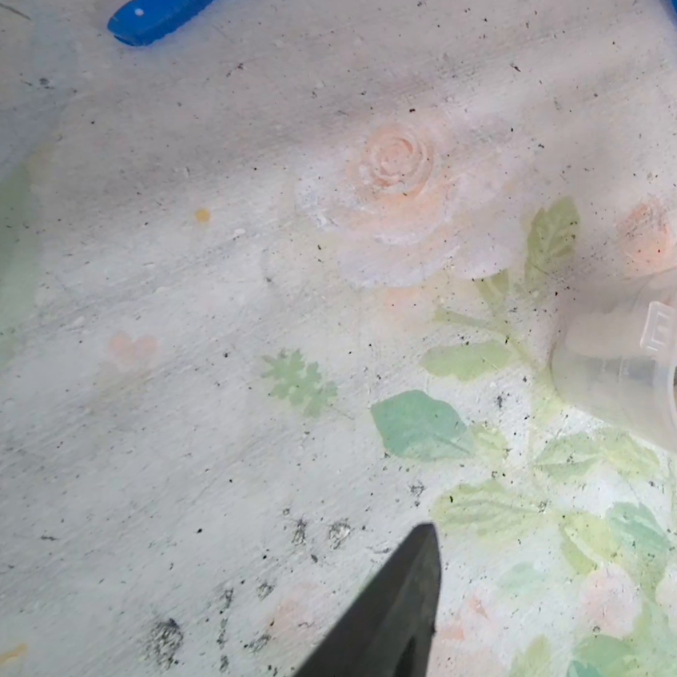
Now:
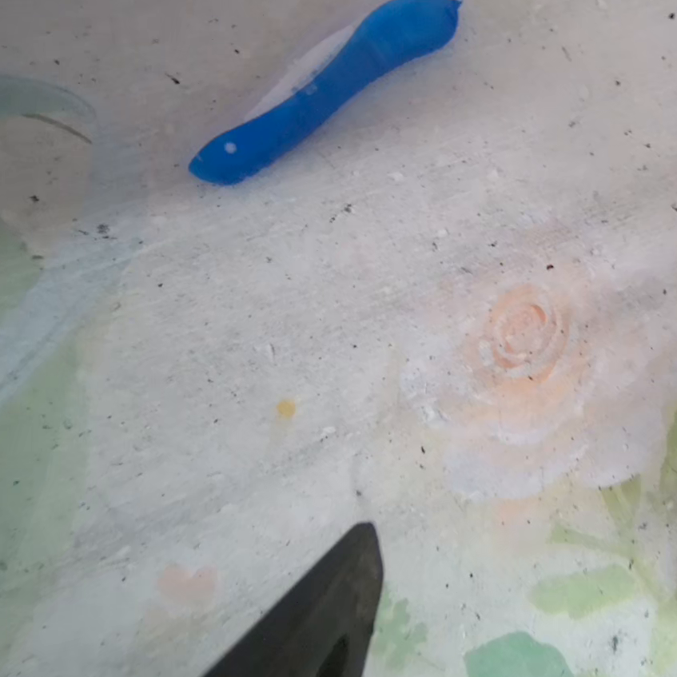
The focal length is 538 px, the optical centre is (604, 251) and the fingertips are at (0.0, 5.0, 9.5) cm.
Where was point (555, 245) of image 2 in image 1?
[414, 94]
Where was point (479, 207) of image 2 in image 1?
[348, 65]
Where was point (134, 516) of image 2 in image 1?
[85, 294]
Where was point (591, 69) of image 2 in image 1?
out of view
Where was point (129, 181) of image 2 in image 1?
[62, 47]
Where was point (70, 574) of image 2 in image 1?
[37, 337]
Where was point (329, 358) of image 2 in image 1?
[235, 177]
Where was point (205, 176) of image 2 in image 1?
[121, 36]
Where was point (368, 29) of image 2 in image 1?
out of view
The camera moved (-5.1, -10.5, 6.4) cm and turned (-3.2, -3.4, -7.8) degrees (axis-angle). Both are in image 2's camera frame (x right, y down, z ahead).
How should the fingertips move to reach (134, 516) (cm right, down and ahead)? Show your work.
In image 1: (85, 294)
Lens distortion: small
Corrected for the turn = (85, 294) rotated by (3.2, 3.4, 7.8) degrees = (144, 197)
Disparity in y = 197 - 516 = -319 px
Pixels from centre = 197 - 251 = -54 px
Depth = (focal length * move down - pixels from centre * move ahead) / disparity = (538 * (-10.5) - (-54) * 6.4) / (-319) = (-5649 - (-345.6)) / (-319) = -5303.4 / (-319) = 16.6 cm
Right of the camera: about -14.5 cm
Down from the camera: about 7.7 cm
Offset = (right, down, depth) - fingertips = (-14.5, 7.7, 16.6) - (0.0, 5.0, 9.5) = (-14.5, 2.7, 7.1) cm
Between the fingers? no
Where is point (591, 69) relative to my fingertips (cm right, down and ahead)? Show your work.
In image 1: out of view, so can't triangulate
Depth by eye: about 23.4 cm
Right of the camera: about -0.6 cm
Down from the camera: about -7.4 cm
Offset = (right, down, depth) - fingertips = (-0.6, -7.4, 23.4) - (0.0, 5.0, 9.5) = (-0.6, -12.4, 13.9) cm
Between the fingers? no
